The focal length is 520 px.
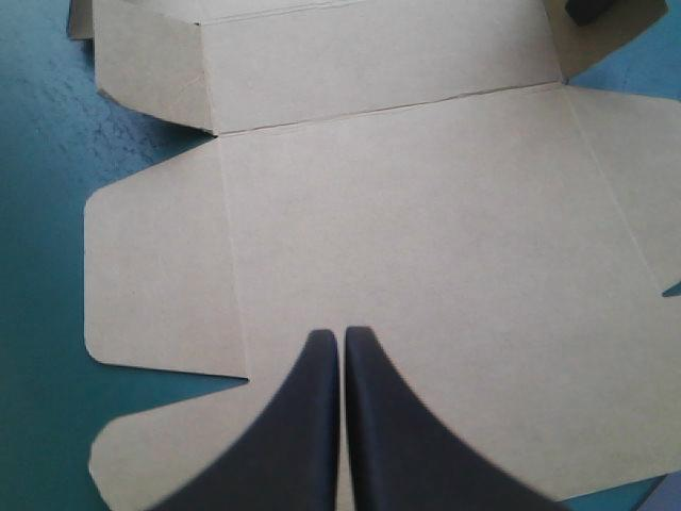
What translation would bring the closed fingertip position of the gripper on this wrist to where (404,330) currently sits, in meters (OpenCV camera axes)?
(0.044, 0.035, 0.227)

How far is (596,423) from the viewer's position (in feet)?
1.068

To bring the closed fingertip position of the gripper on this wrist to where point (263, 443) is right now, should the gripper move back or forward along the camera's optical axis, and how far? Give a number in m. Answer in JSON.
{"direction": "back", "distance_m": 0.046}

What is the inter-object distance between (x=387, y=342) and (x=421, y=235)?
8.1cm

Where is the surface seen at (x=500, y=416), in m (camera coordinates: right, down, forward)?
(0.101, 0.115, 0.325)

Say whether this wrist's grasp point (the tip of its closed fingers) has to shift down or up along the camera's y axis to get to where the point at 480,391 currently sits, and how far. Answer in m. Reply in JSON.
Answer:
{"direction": "down", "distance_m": 0.070}

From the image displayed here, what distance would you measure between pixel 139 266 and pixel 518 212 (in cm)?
27.2

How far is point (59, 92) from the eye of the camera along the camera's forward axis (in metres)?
0.429

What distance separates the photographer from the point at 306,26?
0.461m

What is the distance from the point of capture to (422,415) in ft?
0.266

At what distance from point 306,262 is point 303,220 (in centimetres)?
3.3

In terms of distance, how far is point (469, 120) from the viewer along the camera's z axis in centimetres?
42.0

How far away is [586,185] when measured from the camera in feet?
1.304

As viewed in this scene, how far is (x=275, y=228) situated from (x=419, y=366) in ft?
0.450

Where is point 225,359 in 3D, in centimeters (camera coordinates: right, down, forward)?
(-7.1, 8.3, 33.6)

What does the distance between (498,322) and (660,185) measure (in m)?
0.172

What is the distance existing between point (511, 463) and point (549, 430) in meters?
0.032

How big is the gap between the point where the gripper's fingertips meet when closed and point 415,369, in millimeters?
229

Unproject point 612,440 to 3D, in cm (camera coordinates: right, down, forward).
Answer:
(16.7, 12.8, 32.2)

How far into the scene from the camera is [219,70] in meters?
0.439

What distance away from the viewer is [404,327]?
348mm

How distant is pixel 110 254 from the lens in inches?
14.43

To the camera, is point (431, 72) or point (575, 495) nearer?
point (575, 495)
